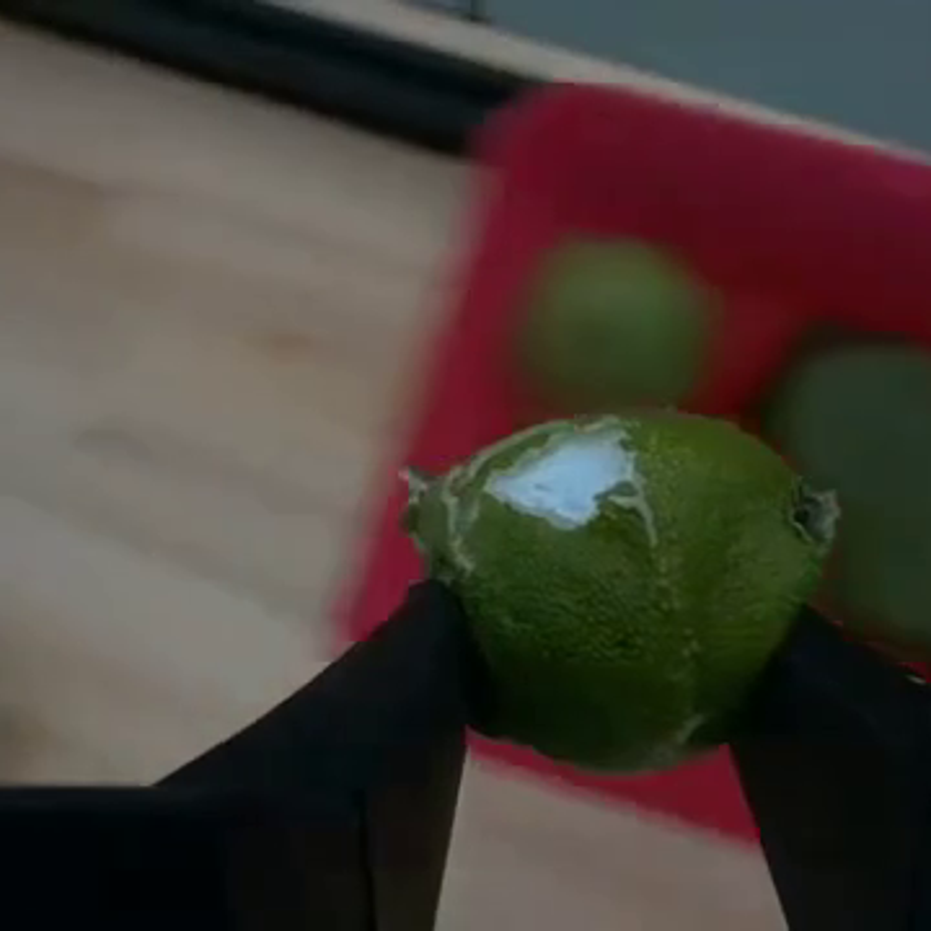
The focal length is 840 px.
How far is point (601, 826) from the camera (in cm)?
20.1
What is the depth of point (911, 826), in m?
0.062
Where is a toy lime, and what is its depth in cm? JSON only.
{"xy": [611, 337], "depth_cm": 16.4}
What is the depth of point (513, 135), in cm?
16.0
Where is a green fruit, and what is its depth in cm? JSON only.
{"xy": [624, 534], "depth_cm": 8.3}
